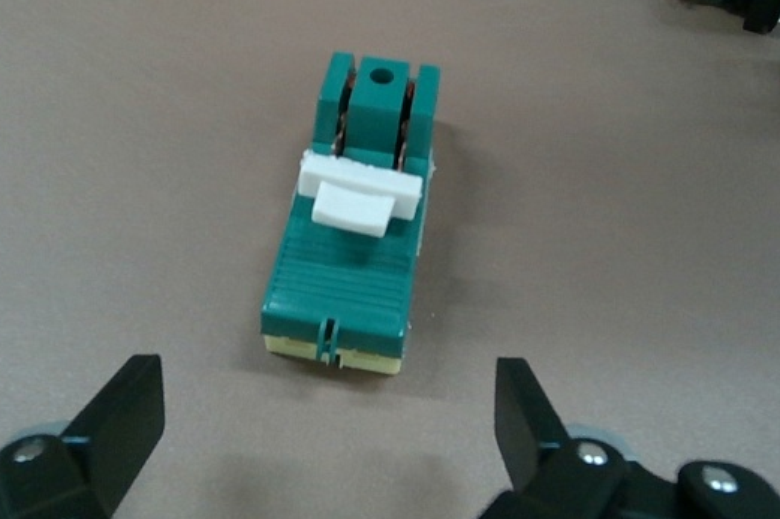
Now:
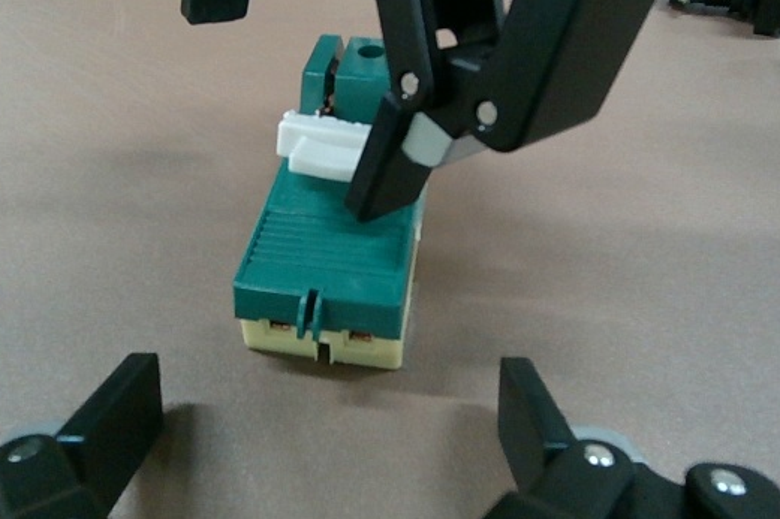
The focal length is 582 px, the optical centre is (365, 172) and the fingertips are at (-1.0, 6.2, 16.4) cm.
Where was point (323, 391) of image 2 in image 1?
[332, 392]
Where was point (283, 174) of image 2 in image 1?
[302, 203]
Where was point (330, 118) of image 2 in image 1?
[347, 160]
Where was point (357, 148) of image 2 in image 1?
[373, 196]
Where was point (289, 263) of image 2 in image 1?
[309, 291]
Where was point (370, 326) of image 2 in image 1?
[377, 348]
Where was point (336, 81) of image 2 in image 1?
[349, 106]
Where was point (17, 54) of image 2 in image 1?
[25, 26]
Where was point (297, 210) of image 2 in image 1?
[314, 238]
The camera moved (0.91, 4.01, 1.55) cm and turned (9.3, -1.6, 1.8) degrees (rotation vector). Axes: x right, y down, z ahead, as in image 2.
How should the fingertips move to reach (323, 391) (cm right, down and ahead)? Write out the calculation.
Match in image 1: (332, 392)
Lens distortion: small
With the camera's turn undone = (332, 392) rotated by (-9.3, 1.6, -1.8) degrees = (355, 509)
Parallax in y = 509 - 391 = 118 px
Pixels from centre = 509 - 172 = 337 px
Depth = (focal length · move down - pixels from centre · move ahead) / parallax = (582 · 4.01 - 337 · 1.55) / 118 = (2333.82 - 522.35) / 118 = 1811.47 / 118 = 15.4 cm
Right of the camera = (x - centre x) · depth / focal length = (323 - 365) · 15.4 / 582 = -1.1 cm
Down from the camera = (y - centre y) · depth / focal length = (391 - 172) · 15.4 / 582 = 5.8 cm
Offset = (right, down, depth) - fingertips = (-1.1, 5.8, 15.4) - (-1.0, 6.2, 16.4) = (-0.1, -0.4, -1.0) cm
If I closed now, would that point be between the fingertips? yes
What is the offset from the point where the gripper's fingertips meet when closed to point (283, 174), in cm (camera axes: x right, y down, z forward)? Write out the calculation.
Match in image 1: (302, 203)
Lens distortion: small
With the camera's turn undone = (302, 203) rotated by (-9.3, 1.6, -1.8) degrees = (320, 301)
Parallax in y = 301 - 174 = 127 px
Pixels from centre = 301 - 172 = 129 px
Depth = (focal length · move down - pixels from centre · move ahead) / parallax = (582 · 4.01 - 129 · 1.55) / 127 = (2333.82 - 199.95) / 127 = 2133.87 / 127 = 16.8 cm
Right of the camera = (x - centre x) · depth / focal length = (283 - 365) · 16.8 / 582 = -2.4 cm
Down from the camera = (y - centre y) · depth / focal length = (174 - 172) · 16.8 / 582 = 0.1 cm
Offset = (right, down, depth) - fingertips = (-2.4, 0.1, 16.8) - (-1.0, 6.2, 16.4) = (-1.4, -6.1, 0.4) cm
If I closed now, would that point be between the fingertips? no
